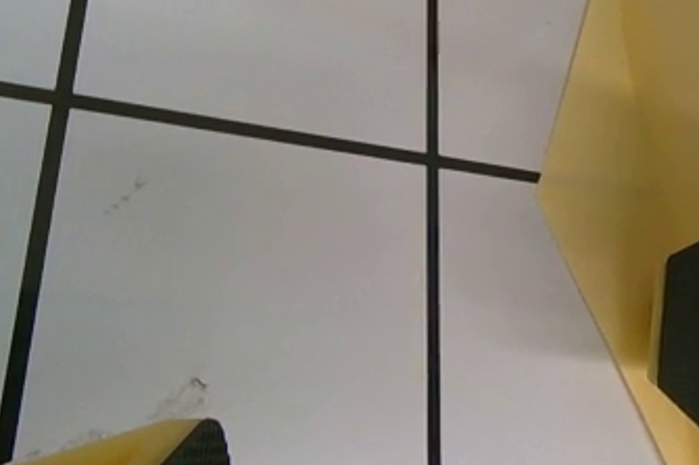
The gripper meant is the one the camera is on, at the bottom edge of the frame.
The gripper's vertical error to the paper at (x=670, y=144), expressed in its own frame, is 47 mm down.
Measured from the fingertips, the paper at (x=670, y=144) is 199 mm away.
